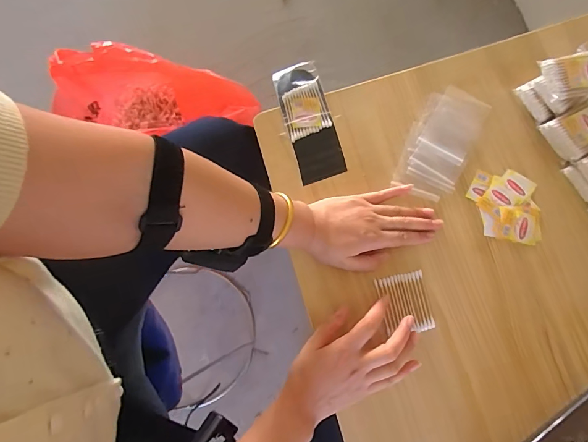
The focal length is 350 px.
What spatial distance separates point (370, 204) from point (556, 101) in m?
0.274

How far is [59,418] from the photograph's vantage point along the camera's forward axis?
21.7 centimetres

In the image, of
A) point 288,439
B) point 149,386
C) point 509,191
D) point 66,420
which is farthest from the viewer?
point 149,386

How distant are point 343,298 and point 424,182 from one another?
187 mm

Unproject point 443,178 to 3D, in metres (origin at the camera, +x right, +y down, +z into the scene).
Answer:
(0.204, -0.057, 0.453)

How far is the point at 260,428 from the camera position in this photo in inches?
14.75

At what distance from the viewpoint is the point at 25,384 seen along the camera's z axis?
0.202 metres

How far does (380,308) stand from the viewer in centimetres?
40.4

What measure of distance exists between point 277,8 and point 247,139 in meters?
0.780

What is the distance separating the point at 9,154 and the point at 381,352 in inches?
13.79

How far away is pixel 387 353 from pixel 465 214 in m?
0.205

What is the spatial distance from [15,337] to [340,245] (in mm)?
297

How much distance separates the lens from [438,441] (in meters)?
0.434

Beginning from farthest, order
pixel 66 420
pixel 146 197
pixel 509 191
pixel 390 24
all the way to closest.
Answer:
pixel 390 24, pixel 509 191, pixel 146 197, pixel 66 420

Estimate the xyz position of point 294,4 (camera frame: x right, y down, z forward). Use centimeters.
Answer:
(1.0, -67.1, 110.2)

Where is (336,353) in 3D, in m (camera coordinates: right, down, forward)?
(0.050, 0.148, 0.393)

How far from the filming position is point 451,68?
0.475 meters

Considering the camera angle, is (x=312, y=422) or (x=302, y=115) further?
(x=302, y=115)

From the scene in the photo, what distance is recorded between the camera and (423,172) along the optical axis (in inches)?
18.08

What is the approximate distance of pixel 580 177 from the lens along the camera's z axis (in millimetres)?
406

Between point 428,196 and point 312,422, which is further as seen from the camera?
point 428,196

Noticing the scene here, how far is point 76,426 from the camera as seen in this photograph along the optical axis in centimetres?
22.9

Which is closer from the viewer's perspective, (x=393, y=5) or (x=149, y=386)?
(x=149, y=386)
